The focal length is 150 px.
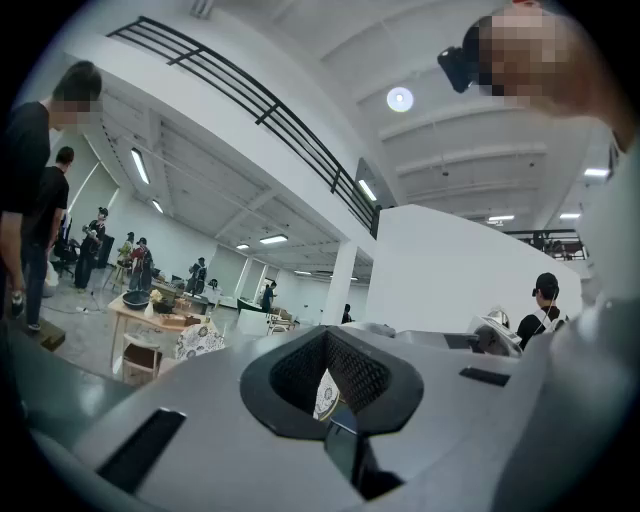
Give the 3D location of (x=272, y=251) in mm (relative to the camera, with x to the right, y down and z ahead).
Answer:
(-1805, -82, 5266)

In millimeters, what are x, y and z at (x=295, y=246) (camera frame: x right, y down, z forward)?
(-806, -216, 4406)

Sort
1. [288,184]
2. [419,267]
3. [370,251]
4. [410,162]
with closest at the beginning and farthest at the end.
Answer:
[288,184] → [419,267] → [370,251] → [410,162]

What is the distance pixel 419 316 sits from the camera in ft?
7.275

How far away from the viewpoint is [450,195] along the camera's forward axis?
179.65 inches

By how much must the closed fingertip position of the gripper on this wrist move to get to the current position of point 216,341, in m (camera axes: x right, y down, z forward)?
(-0.855, 0.647, 0.851)

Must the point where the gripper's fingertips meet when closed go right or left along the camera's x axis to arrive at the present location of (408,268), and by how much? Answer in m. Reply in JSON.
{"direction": "right", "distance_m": 1.627}

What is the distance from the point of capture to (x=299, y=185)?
5.677 ft

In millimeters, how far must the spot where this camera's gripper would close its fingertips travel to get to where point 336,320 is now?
2323

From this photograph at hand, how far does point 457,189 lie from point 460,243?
12.286 feet

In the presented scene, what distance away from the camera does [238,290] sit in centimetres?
541.9

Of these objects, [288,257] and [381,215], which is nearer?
[381,215]

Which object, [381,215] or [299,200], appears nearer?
[299,200]

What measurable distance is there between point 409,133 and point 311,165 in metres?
3.666

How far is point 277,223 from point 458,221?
3.684 m

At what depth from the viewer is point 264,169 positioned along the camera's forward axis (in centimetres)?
139.6

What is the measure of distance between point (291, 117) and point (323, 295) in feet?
19.478

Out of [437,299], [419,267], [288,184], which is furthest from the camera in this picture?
[419,267]

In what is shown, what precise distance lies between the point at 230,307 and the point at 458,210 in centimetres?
1023.4

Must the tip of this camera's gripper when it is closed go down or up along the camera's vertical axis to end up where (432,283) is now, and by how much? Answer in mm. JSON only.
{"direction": "down", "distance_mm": 471}

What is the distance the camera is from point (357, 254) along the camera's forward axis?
3.086 m

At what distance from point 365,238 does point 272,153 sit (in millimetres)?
2149

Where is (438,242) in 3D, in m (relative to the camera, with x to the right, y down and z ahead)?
(2.201, -0.215, 2.473)

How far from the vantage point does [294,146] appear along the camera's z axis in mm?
1847

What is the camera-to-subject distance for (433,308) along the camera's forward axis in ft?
7.009

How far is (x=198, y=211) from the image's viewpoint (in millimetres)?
3417

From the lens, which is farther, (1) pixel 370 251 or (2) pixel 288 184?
(1) pixel 370 251
